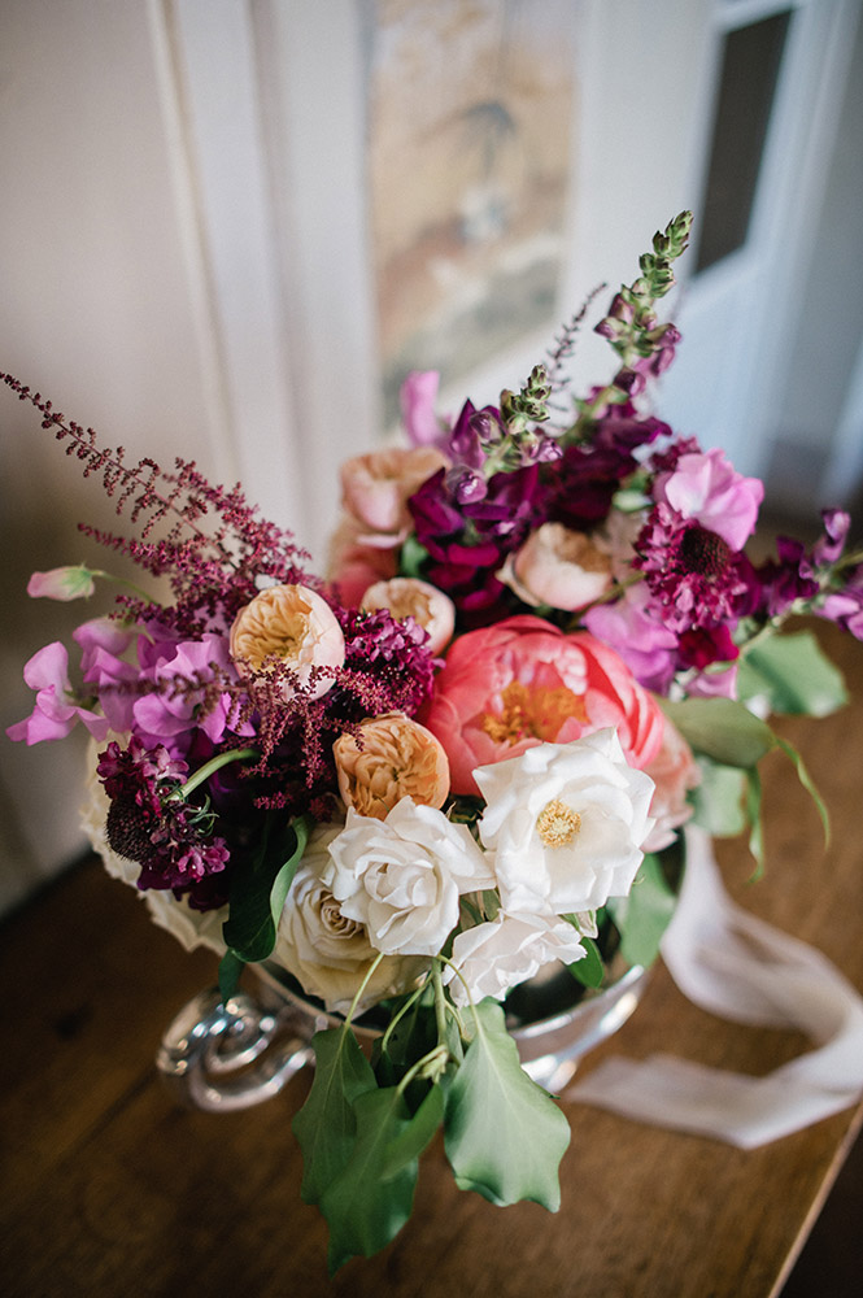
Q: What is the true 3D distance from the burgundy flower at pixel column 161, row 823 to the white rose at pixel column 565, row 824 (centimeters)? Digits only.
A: 14.3
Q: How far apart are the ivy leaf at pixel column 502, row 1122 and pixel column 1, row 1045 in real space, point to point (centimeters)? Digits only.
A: 33.7
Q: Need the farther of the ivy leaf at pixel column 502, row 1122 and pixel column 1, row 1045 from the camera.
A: pixel column 1, row 1045
